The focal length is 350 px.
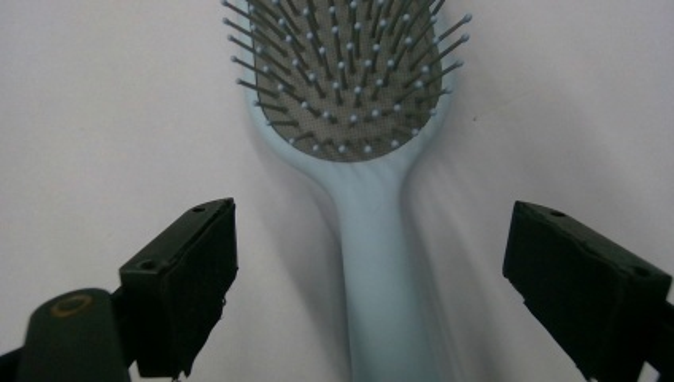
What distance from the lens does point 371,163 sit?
0.114m

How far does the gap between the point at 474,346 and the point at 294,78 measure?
0.354 feet

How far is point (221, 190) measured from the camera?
0.436ft

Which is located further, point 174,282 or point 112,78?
point 112,78

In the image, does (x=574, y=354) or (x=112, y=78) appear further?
(x=112, y=78)

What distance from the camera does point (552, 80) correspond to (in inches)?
5.10

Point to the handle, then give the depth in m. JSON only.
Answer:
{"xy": [369, 263], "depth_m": 0.110}

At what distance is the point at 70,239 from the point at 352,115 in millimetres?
122

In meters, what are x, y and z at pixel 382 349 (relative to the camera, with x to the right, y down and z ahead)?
(0.014, 0.049, 0.106)

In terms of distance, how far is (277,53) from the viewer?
0.098 m

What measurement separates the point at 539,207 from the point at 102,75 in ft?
0.541

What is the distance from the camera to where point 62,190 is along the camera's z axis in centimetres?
13.7

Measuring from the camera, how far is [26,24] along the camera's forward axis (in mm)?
146

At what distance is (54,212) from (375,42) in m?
0.139

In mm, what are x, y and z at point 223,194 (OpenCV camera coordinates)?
(-43, 2, 133)

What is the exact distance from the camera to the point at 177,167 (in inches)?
5.32

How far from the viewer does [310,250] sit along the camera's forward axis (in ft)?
0.421
